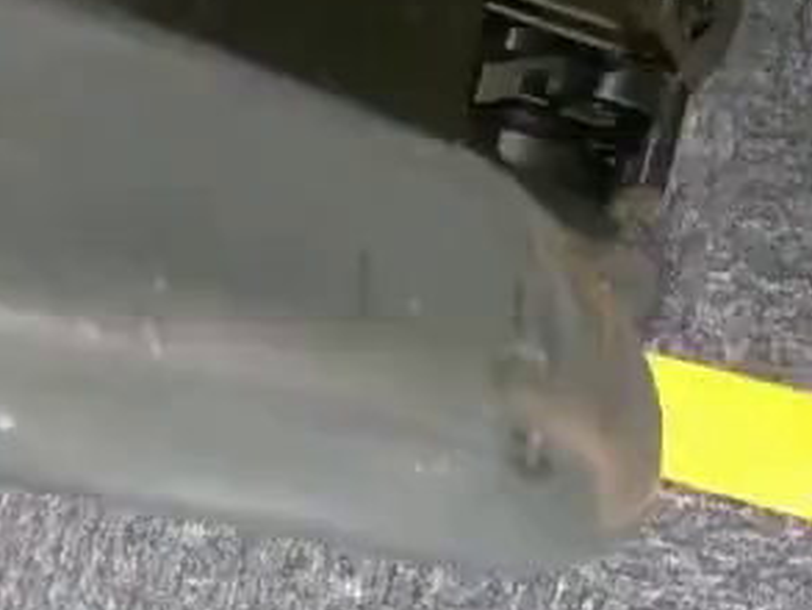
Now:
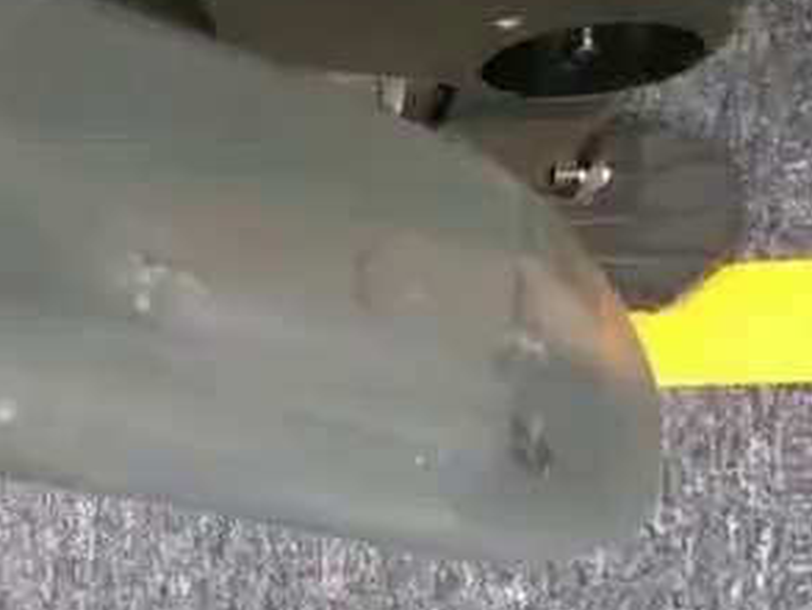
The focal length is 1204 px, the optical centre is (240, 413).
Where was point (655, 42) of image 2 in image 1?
hidden
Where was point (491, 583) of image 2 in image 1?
[330, 574]
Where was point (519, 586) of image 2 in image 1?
[359, 584]
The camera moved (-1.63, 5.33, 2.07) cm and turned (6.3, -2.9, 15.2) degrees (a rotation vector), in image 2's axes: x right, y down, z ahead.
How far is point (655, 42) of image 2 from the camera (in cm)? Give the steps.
Match in image 1: hidden, so can't triangulate
Depth ≈ 26.6 cm
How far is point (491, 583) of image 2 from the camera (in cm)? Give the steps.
Match in image 1: (330, 574)
Lens distortion: small
With the camera's turn undone = (330, 574) rotated by (-6.3, 2.9, -15.2) degrees = (451, 673)
Parallax in y = 673 − 583 = 90 px
Pixels from centre = 673 − 413 = 260 px
Depth = (focal length × move down − pixels from centre × move ahead) / parallax = (1204 × 5.33 − 260 × 2.07) / 90 = (6417.32 − 538.2) / 90 = 5879.12 / 90 = 65.3 cm
